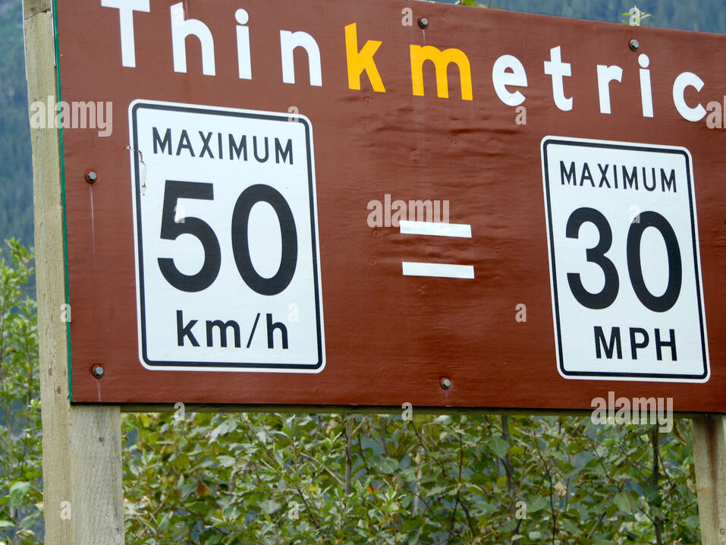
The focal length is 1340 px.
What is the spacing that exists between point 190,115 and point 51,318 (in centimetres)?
66

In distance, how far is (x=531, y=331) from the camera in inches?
153

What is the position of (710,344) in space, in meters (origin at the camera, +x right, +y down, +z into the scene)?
(1.08, 0.22, 4.12)

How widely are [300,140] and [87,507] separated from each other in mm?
1158

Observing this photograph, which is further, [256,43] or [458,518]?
[458,518]

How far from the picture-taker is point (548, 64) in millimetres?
4164

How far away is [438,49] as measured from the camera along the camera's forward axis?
158 inches

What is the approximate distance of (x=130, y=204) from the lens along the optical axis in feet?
11.3

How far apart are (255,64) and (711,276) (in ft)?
5.23

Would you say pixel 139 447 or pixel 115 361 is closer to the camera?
pixel 115 361

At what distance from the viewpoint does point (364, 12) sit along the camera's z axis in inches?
155

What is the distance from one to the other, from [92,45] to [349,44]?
765mm

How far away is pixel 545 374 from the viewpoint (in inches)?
152

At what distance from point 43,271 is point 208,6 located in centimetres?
89

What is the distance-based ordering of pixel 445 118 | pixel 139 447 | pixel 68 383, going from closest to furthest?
pixel 68 383 → pixel 445 118 → pixel 139 447

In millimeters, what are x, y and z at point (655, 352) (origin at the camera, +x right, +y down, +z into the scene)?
(885, 242, 4028)

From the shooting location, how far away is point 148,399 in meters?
3.34

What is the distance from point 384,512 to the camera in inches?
218

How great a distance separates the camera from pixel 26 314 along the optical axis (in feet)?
35.8

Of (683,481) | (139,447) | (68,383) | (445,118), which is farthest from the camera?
(139,447)

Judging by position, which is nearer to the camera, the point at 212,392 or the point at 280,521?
the point at 212,392

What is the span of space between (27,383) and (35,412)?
0.72m

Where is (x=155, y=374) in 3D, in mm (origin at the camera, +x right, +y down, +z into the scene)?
(-516, 254, 3366)
